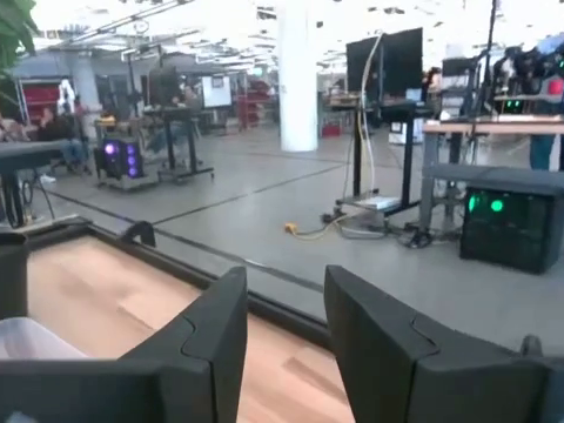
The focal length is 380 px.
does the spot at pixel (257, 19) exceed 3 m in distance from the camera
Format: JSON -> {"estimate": true}
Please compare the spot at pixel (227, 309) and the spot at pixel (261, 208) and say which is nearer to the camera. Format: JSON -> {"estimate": "spot at pixel (227, 309)"}
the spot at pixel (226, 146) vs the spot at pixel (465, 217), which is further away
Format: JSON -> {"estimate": "spot at pixel (226, 146)"}
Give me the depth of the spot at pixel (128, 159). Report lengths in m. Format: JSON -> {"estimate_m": 4.50}
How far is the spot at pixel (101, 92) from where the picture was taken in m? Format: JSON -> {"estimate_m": 4.81}
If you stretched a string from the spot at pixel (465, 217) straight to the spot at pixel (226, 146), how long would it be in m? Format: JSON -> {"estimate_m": 3.97}
